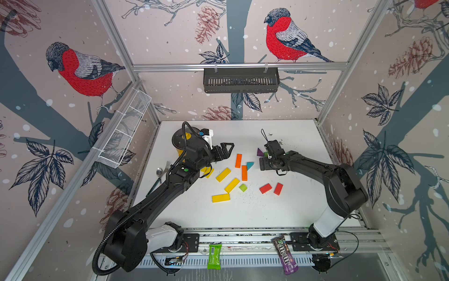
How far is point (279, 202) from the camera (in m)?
0.866
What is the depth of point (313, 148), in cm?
108.4
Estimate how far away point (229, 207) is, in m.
0.863
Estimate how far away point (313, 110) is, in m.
1.213
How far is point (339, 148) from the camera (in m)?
1.050
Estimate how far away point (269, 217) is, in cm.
82.0
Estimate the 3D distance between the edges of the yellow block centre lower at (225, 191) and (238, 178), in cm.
9.6
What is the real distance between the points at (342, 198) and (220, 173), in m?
0.621
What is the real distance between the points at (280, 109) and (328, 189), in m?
0.799
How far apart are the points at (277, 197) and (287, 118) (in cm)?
62.5
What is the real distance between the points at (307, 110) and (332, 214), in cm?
83.0
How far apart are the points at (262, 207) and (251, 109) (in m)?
0.654
